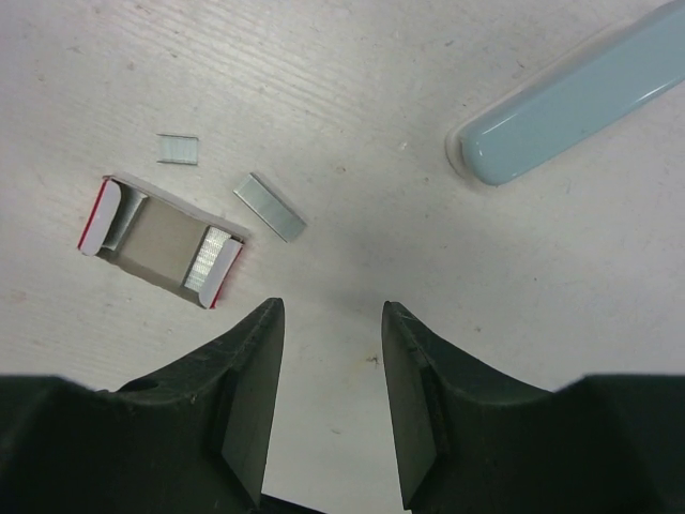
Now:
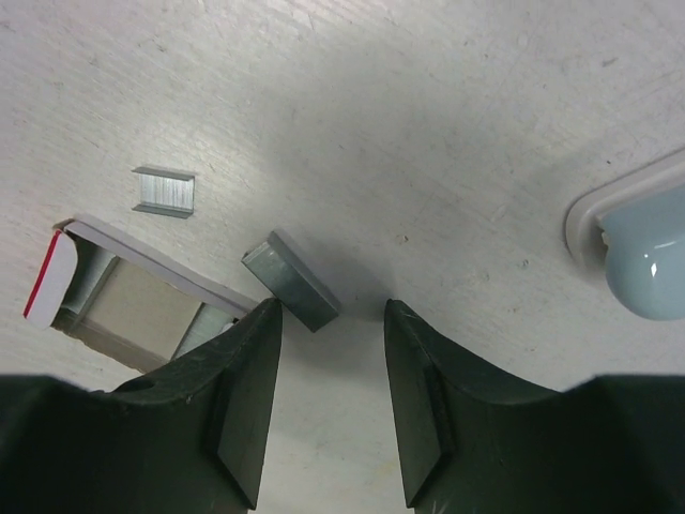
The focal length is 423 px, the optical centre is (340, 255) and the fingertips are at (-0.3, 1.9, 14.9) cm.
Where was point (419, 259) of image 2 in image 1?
[354, 183]
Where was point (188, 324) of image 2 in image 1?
[196, 250]
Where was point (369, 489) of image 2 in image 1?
[346, 388]
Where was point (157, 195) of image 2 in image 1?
[173, 153]
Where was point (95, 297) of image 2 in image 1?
[128, 234]
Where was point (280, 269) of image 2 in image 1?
[260, 195]
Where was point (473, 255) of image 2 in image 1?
[390, 176]
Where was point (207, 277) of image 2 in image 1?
[208, 212]
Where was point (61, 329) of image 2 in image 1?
[103, 257]
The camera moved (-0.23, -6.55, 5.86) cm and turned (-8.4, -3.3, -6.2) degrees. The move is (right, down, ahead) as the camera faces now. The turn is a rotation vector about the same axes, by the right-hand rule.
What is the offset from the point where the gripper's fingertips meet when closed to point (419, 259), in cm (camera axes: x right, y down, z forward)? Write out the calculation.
Same point in image 1: (354, 183)
Lens distortion: small
With the camera's turn undone = (354, 183) rotated by (8.4, 3.3, 6.2) degrees = (391, 120)
Disparity in y = 120 - 259 = -139 px
Pixels from centre = 120 - 255 = -135 px
Depth = (focal length · move down - pixels from centre · move ahead) / disparity = (423 · (-6.55) - (-135) · 5.86) / (-139) = (-2770.65 - (-791.1)) / (-139) = -1979.55 / (-139) = 14.2 cm
Right of the camera = (x - centre x) · depth / focal length = (419 - 340) · 14.2 / 423 = 2.7 cm
Down from the camera = (y - centre y) · depth / focal length = (259 - 255) · 14.2 / 423 = 0.1 cm
From the fingertips = (right, down, depth) - fingertips = (2.7, 0.1, 14.2) - (-0.3, 1.9, 14.9) = (3.0, -1.8, -0.7) cm
Between the fingers? maybe
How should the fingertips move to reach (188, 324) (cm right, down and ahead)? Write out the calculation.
Same point in image 1: (196, 250)
Lens distortion: small
With the camera's turn undone = (196, 250) rotated by (8.4, 3.3, 6.2) degrees = (225, 174)
Disparity in y = 174 - 324 = -150 px
Pixels from centre = 174 - 255 = -81 px
Depth = (focal length · move down - pixels from centre · move ahead) / disparity = (423 · (-6.55) - (-81) · 5.86) / (-150) = (-2770.65 - (-474.66)) / (-150) = -2295.99 / (-150) = 15.3 cm
Right of the camera = (x - centre x) · depth / focal length = (188 - 340) · 15.3 / 423 = -5.5 cm
Down from the camera = (y - centre y) · depth / focal length = (324 - 255) · 15.3 / 423 = 2.5 cm
From the fingertips = (right, down, depth) - fingertips = (-5.5, 2.5, 15.3) - (-0.3, 1.9, 14.9) = (-5.2, 0.6, 0.4) cm
Between the fingers? no
